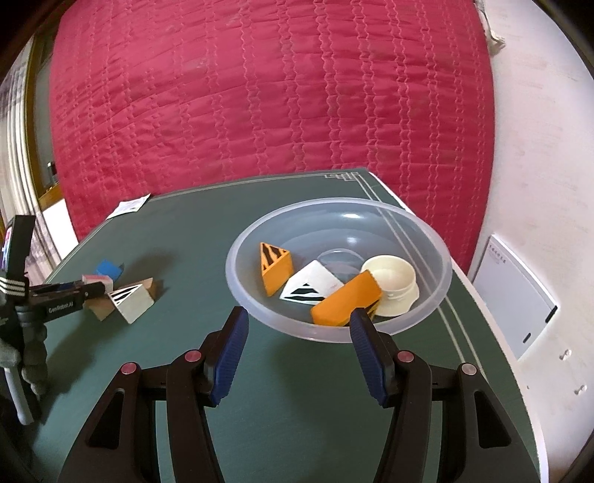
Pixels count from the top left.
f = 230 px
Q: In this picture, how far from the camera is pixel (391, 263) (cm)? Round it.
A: 20 cm.
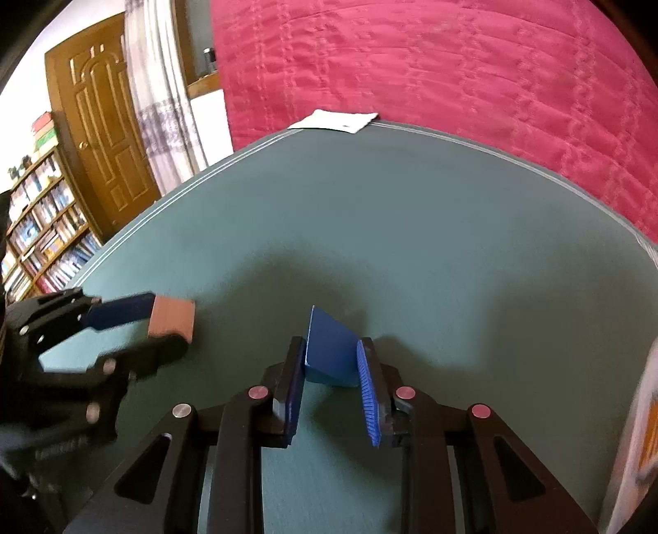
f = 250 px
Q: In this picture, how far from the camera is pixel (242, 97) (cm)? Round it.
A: 58 cm.
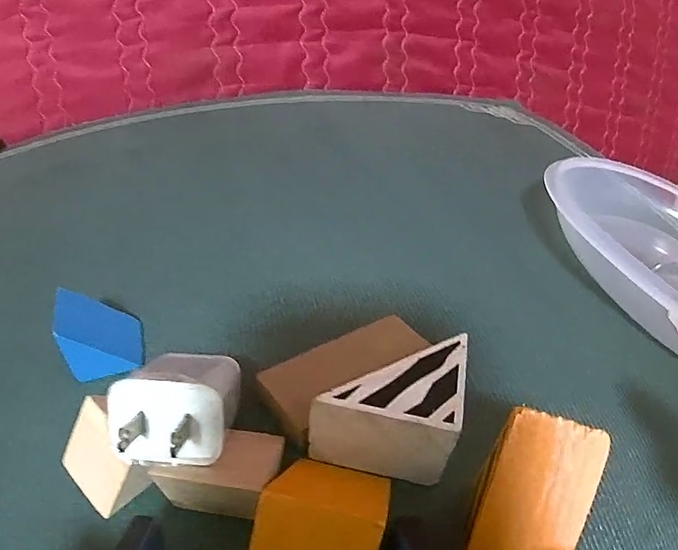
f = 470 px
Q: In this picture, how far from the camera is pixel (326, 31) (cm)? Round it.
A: 50 cm.
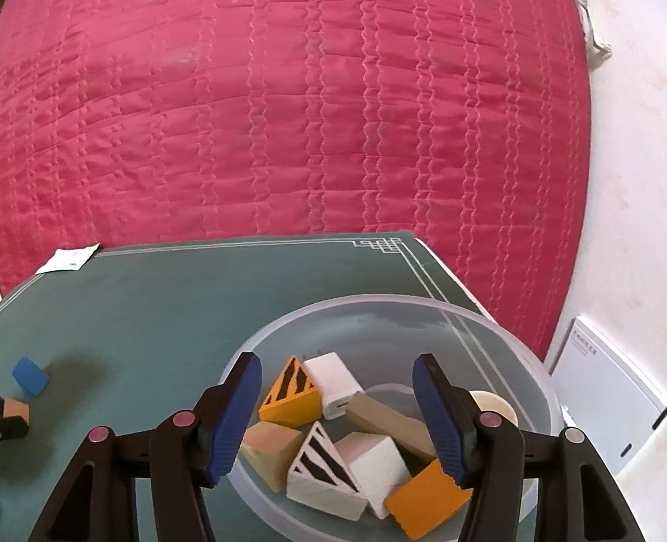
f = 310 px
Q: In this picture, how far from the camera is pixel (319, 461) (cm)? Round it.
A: 13 cm.
